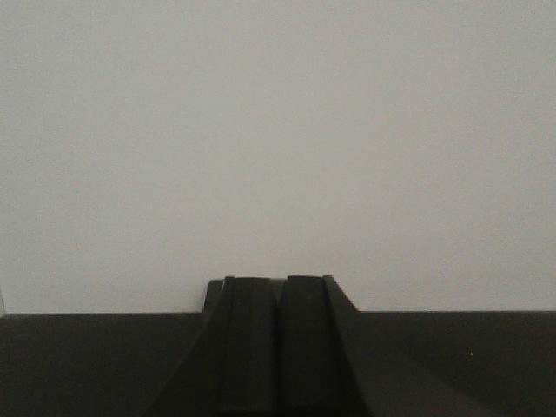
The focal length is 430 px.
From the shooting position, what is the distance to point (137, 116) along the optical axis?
2.453 ft

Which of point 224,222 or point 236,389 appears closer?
point 236,389

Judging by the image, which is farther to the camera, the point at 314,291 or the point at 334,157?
the point at 334,157

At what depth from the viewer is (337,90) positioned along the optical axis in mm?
711

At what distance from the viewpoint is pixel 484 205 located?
0.733 meters

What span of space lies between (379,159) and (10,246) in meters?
0.701

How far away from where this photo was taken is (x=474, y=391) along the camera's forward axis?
0.582m

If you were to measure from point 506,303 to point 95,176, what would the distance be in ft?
2.502

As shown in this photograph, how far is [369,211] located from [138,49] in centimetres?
47.9

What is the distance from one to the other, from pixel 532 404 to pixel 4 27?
979 mm

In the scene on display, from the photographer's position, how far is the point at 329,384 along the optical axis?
81 millimetres

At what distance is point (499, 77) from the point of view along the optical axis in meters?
0.689

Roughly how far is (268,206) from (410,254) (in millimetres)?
265

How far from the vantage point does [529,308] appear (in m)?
0.764

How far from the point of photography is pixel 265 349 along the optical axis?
0.291ft

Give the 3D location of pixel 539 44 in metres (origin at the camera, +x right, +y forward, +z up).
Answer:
(0.402, 0.674, 0.235)

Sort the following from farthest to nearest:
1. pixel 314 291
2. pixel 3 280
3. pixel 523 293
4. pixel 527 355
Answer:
pixel 3 280 → pixel 523 293 → pixel 527 355 → pixel 314 291

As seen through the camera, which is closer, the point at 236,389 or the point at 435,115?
the point at 236,389

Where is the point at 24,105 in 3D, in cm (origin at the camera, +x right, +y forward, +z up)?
(-44.7, 76.0, 15.9)

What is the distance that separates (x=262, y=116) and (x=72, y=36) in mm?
346

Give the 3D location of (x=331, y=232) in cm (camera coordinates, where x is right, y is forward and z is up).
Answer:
(9.2, 76.4, -6.5)

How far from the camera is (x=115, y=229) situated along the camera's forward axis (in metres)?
0.795

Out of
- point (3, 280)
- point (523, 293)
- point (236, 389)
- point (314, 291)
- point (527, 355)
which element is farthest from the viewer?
point (3, 280)
